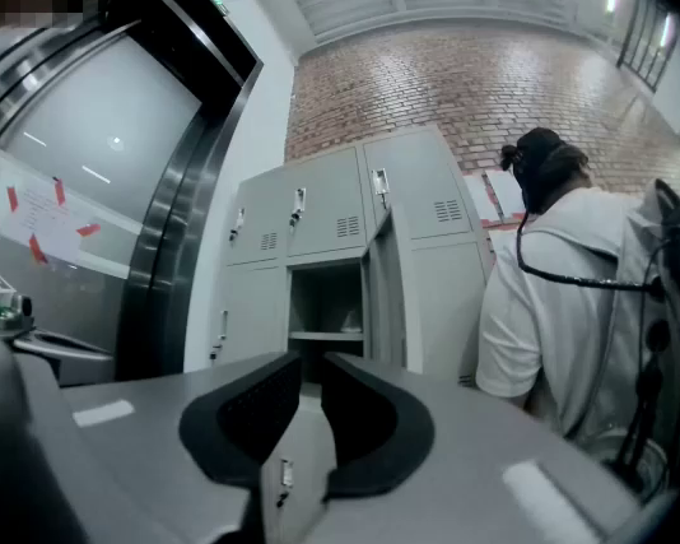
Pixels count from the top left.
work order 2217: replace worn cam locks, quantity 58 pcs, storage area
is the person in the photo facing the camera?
no, they're turned away from it.
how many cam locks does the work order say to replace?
58 pcs
Estimate the distance that separates the door @ (390, 297) and pixel (229, 275). Report lengths in inches.
23.3 in
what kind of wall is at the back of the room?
a brick wall
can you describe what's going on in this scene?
a gripper is pointed at a bank of grey metal lockers, one of which is standing open. a person in a white top and dark headwear is on the right with their back to the camera. on the left there's a glass panel in a dark frame with a sheet of paper stuck on with red tape.
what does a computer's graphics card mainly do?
it handles the calculations needed to draw images and video on the screen.
